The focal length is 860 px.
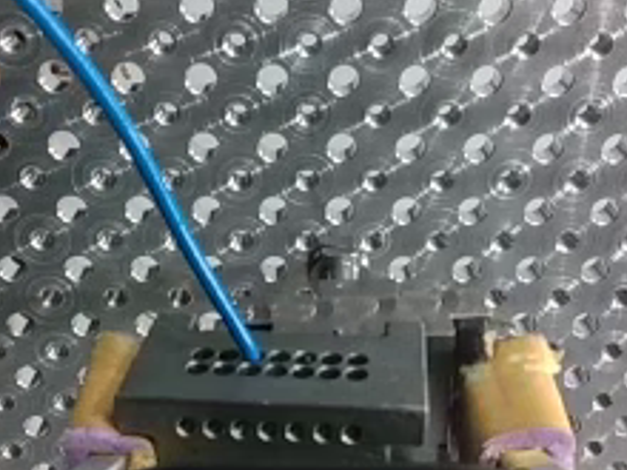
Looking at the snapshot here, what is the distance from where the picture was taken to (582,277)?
273 mm

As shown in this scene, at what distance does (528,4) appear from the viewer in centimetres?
23.4

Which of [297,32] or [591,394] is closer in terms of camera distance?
[297,32]

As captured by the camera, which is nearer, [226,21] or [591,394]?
[226,21]

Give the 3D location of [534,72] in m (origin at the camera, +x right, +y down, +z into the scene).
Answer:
(0.062, -0.046, 0.243)

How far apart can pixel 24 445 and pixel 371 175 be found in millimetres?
152

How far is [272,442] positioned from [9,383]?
0.188m

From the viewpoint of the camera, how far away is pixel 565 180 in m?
0.258

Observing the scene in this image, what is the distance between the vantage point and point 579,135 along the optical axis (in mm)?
252

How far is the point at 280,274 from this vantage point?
270 millimetres

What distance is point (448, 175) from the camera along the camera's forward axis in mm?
256

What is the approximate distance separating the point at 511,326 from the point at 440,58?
9.3 cm

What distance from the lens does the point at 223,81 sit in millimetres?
241

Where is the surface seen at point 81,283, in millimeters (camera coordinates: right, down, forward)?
(-72, 15, 267)

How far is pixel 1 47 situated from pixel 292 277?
108mm

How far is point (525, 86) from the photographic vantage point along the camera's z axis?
24.5 cm

